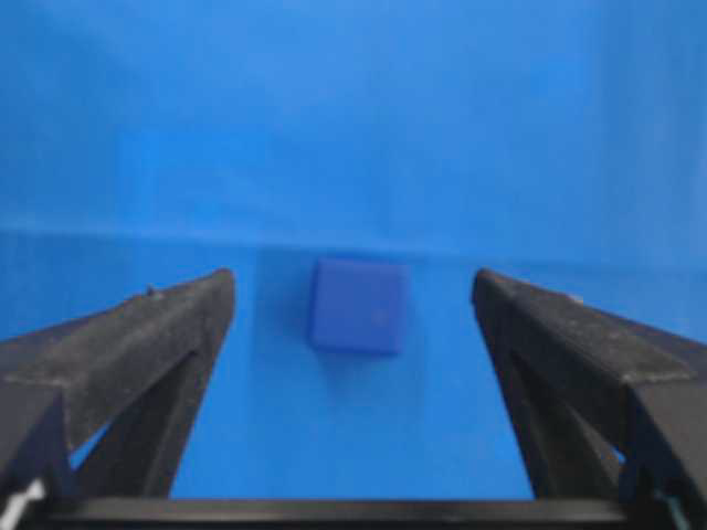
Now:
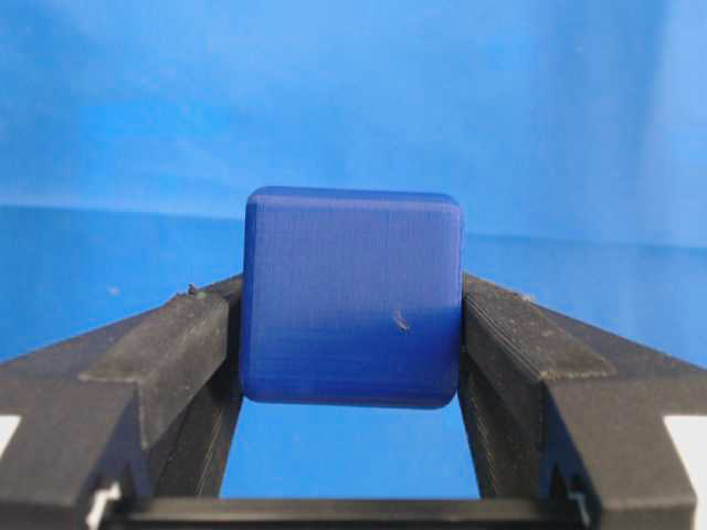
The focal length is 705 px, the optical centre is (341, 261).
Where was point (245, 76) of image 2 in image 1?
[287, 105]
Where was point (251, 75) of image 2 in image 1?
[293, 104]
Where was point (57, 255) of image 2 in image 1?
[96, 285]
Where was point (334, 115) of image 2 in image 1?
[376, 145]
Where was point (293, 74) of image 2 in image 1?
[335, 103]
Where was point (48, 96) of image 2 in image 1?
[88, 124]
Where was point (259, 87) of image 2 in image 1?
[301, 116]
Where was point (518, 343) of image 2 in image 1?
on the gripper
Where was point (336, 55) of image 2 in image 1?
[379, 84]
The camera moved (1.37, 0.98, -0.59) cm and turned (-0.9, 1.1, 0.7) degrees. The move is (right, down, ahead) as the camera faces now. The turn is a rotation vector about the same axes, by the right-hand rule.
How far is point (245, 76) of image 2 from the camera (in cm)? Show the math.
Same point in image 1: (287, 105)
Lens distortion: small
Corrected for the turn = (287, 105) rotated by (0.9, -1.1, -0.7) degrees = (271, 94)
Disparity in x = 271 − 245 = 26 px
Pixels from centre = 271 − 341 = -70 px
Depth = (focal length × move right − pixels from centre × move ahead) ÷ disparity = (705 × 1.37 − (-70) × (-0.59)) ÷ 26 = (965.85 − 41.3) ÷ 26 = 924.55 ÷ 26 = 35.6 cm
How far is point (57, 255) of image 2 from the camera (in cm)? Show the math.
Same point in image 1: (96, 285)
Lens distortion: small
Corrected for the turn = (96, 285) rotated by (0.9, -1.1, -0.7) degrees = (81, 277)
Disparity in x = 81 − 57 = 24 px
Pixels from centre = 81 − 341 = -260 px
Depth = (focal length × move right − pixels from centre × move ahead) ÷ disparity = (705 × 1.37 − (-260) × (-0.59)) ÷ 24 = (965.85 − 153.4) ÷ 24 = 812.45 ÷ 24 = 33.9 cm
